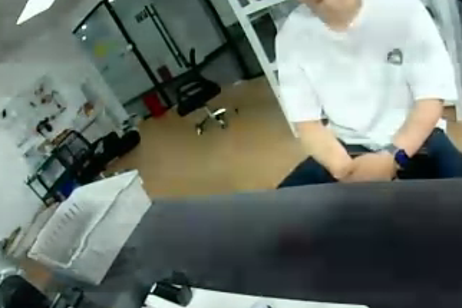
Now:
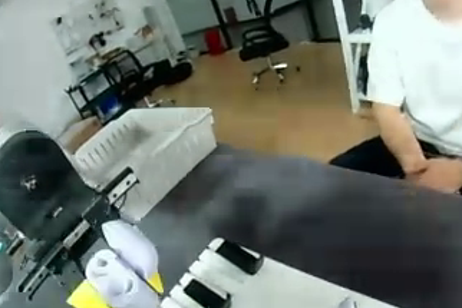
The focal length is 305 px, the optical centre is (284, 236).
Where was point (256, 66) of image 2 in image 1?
[196, 118]
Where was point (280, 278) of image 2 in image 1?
[208, 303]
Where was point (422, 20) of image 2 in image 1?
[317, 30]
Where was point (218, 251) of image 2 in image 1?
[155, 293]
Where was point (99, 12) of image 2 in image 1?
[40, 98]
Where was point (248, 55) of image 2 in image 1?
[186, 109]
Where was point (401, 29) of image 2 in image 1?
[300, 44]
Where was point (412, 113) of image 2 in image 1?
[335, 121]
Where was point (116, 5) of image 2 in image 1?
[54, 87]
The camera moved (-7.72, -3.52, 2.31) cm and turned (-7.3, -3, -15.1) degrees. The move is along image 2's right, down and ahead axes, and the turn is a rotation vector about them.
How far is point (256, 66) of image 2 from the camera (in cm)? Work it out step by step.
Match in image 1: (196, 118)
Lens distortion: too large to triangulate
Depth: about 317.5 cm
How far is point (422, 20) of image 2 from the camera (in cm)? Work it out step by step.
Match in image 1: (317, 30)
Lens distortion: too large to triangulate
Depth: about 55.6 cm
